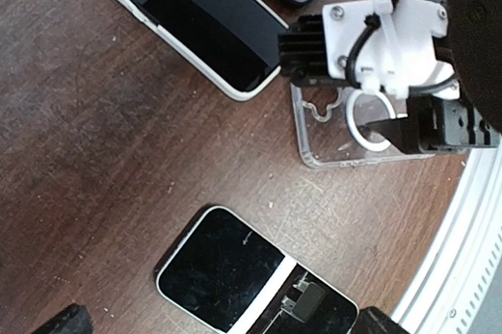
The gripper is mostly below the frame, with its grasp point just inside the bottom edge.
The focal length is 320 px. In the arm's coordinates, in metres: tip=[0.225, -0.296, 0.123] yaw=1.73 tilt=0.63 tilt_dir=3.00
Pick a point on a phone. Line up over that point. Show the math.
Phone: at (226, 276)
Going straight down, the gripper lands at: (186, 274)
Offset right in the image ≈ 0.027 m
Offset up in the image ≈ -0.003 m
Image right, in the arm's axes = (cos(yaw), sin(yaw)) = (cos(1.73), sin(1.73)) = (-0.159, 0.987)
Image up, in the arm's axes = (-sin(yaw), cos(yaw)) = (-0.987, -0.159)
Move = offset right · image right + offset up · image up = 0.027 · (-0.159, 0.987) + (-0.003) · (-0.987, -0.159) = (-0.001, 0.027) m
New position = tip + move = (0.225, -0.296) + (-0.001, 0.027) = (0.224, -0.269) m
Distance to move = √((-0.001)² + 0.027²) = 0.027 m
Already lined up (within 0.02 m)? 0.027 ≥ 0.02, so no
